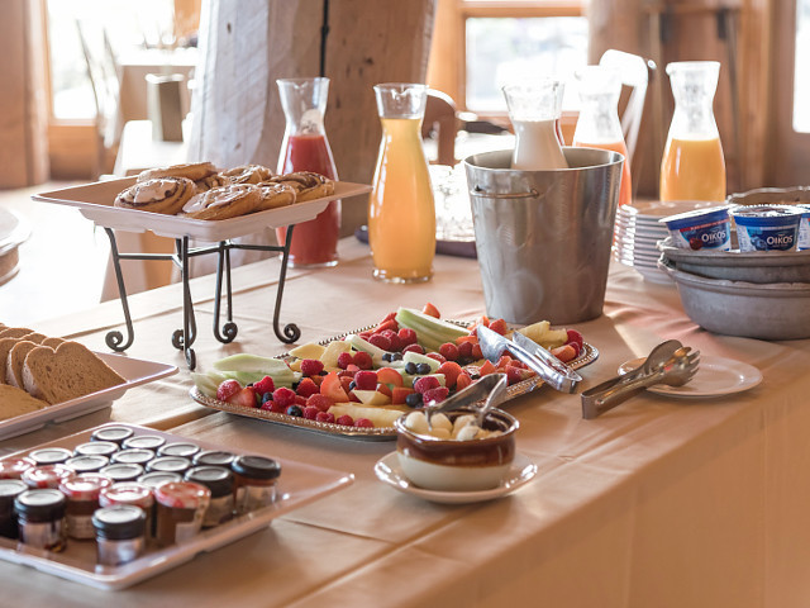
Input: For this image, is the black wrought iron stand at (187, 302) less than 3 m away from the camera?
Output: yep
Input: What is the Euclidean distance between the stainless steel ice bucket at (544, 234) and the white saucer at (404, 485)?
Output: Estimated: 0.59 m.
Input: Hey, which is nearer the camera, the white saucer at (404, 485) or the white serving tray at (179, 224)?
Output: That would be the white saucer.
Input: Distance, the white serving tray at (179, 224) to the oval fruit platter at (376, 373)?
Output: roughly 0.28 m
Input: From the camera's point of view, which is nearer: the glass carafe at (401, 189) or the oval fruit platter at (376, 373)?
Output: The nearer one is the oval fruit platter.
Input: I want the one farther from the camera, point (598, 224) or point (281, 379).
Output: I'd go with point (598, 224).
